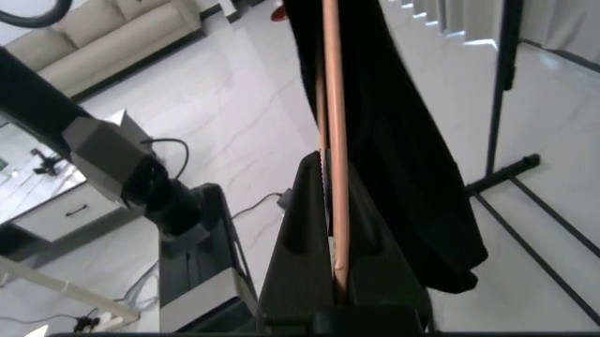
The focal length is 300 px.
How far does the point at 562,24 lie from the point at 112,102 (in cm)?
379.3

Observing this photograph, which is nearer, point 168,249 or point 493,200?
point 168,249

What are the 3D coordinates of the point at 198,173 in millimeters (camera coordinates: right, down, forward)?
(-617, 32, 1881)

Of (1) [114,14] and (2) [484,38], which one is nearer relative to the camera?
(2) [484,38]

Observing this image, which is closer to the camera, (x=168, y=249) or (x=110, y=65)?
(x=168, y=249)

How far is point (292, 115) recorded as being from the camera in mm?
1867

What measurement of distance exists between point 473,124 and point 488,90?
0.762ft

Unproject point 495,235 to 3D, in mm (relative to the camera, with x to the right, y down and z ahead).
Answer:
(671, 228, 1025)

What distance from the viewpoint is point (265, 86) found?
2192 millimetres

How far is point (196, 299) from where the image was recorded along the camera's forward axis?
0.470 meters

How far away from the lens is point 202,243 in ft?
1.772

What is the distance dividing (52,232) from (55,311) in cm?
42.0

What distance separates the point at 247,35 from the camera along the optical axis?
2.928m

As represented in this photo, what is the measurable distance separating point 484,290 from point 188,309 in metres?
0.898

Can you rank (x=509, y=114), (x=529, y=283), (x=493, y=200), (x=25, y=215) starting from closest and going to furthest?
(x=529, y=283) < (x=493, y=200) < (x=509, y=114) < (x=25, y=215)

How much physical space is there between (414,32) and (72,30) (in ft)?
10.418

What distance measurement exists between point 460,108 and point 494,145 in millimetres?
513

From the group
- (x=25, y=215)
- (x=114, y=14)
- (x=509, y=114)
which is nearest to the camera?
(x=509, y=114)

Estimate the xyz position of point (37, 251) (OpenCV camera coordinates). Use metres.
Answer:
(-1.708, 0.546, 1.972)

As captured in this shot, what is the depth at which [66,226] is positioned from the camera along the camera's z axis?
165.1 centimetres

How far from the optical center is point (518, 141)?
3.976 feet

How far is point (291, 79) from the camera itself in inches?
83.62

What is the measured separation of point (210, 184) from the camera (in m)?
0.637
